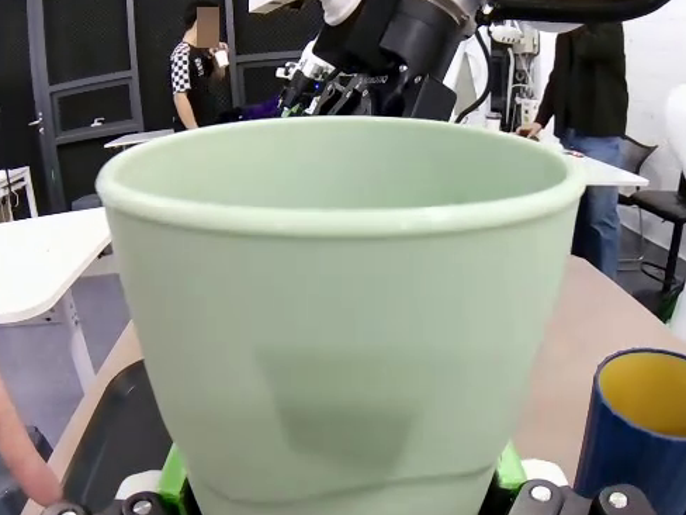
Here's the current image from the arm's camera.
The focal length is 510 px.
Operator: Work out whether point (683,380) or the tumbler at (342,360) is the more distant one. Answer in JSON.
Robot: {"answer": "point (683,380)"}
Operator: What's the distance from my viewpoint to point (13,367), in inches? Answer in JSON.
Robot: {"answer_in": 83}
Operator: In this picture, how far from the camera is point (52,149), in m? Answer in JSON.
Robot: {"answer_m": 4.12}
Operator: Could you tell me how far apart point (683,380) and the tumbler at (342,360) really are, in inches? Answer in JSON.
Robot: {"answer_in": 10}
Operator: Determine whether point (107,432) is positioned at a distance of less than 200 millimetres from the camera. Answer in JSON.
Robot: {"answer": false}
